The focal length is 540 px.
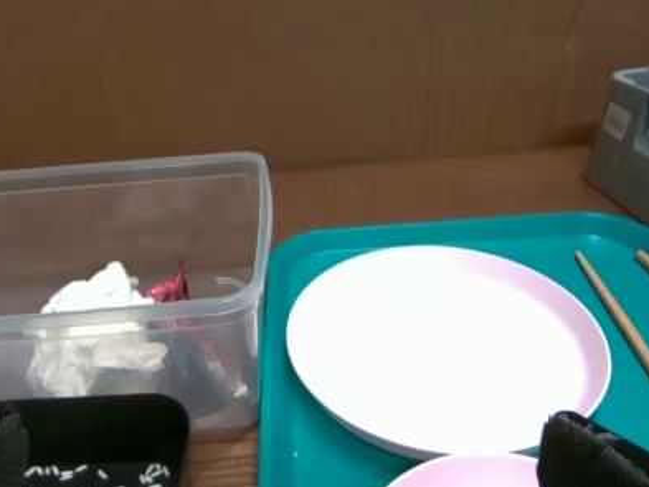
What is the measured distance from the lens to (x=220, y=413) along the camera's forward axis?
0.944 feet

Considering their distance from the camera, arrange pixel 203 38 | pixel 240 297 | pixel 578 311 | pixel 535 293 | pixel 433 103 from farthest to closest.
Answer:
pixel 433 103
pixel 203 38
pixel 535 293
pixel 578 311
pixel 240 297

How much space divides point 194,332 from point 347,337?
5.09 inches

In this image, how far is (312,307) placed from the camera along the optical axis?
1.180ft

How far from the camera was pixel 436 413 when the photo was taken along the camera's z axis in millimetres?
300

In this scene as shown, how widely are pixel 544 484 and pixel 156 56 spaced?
560 millimetres

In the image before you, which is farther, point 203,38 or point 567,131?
point 567,131

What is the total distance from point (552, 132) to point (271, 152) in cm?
32.1

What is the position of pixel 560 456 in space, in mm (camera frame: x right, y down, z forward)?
(39, 36, 93)

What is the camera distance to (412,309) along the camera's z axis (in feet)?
1.24

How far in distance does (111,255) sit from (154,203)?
61mm

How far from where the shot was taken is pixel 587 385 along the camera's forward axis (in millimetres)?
303

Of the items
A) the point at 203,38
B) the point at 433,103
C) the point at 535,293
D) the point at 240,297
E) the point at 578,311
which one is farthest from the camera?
the point at 433,103

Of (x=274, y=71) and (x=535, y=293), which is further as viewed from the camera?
(x=274, y=71)

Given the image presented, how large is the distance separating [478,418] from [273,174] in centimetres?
38.3

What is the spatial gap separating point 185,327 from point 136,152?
16.62 inches

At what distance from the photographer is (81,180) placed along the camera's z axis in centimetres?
39.0

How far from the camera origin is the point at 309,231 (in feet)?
1.48

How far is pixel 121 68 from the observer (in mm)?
560

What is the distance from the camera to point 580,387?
30.4 cm

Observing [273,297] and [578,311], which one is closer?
[578,311]

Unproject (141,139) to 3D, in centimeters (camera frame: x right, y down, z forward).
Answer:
(-21.1, -11.9, 60.1)

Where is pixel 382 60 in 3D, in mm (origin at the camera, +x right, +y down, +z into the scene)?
(60, -193, 569)
